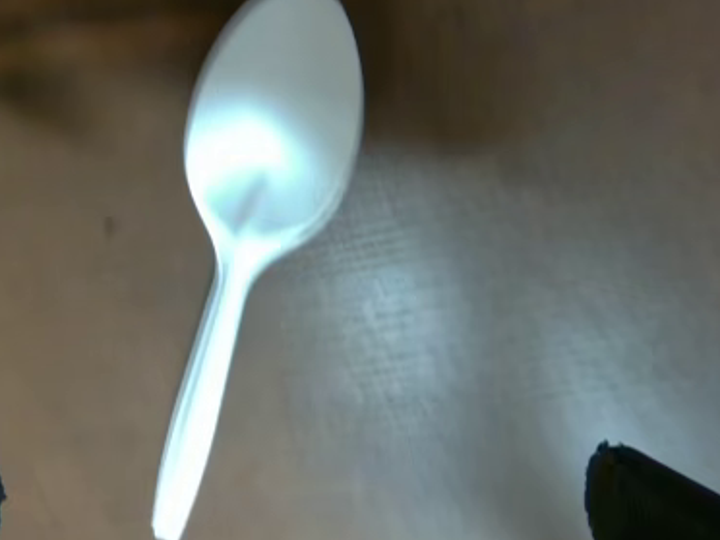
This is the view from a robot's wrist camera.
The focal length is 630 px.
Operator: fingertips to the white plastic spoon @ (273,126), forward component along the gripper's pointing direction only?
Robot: Ignoring sideways offset, the white plastic spoon @ (273,126) is ahead of the fingertips along the tool axis by 3.0 inches.
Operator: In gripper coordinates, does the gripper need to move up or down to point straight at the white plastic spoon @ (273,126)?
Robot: For pointing at the white plastic spoon @ (273,126), the required vertical shift in the gripper's frame is up.
